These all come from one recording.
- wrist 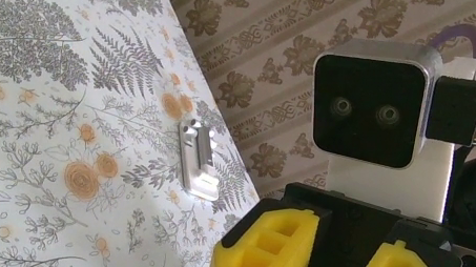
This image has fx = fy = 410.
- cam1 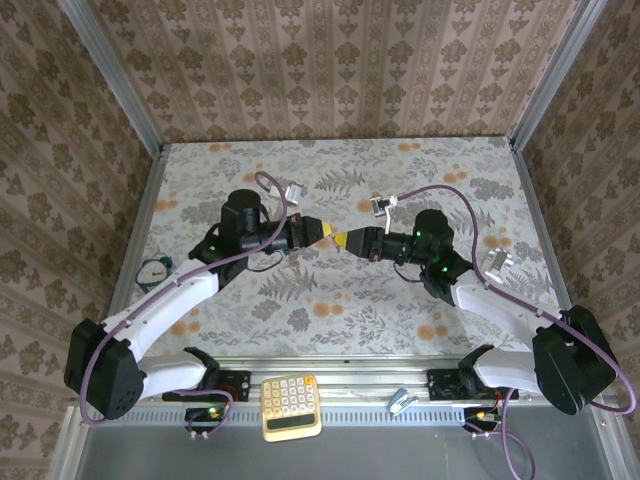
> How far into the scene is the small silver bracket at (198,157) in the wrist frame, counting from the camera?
22.4 inches
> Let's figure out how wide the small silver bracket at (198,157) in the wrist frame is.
1.9 inches
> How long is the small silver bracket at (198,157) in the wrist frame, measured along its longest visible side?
4.4 inches
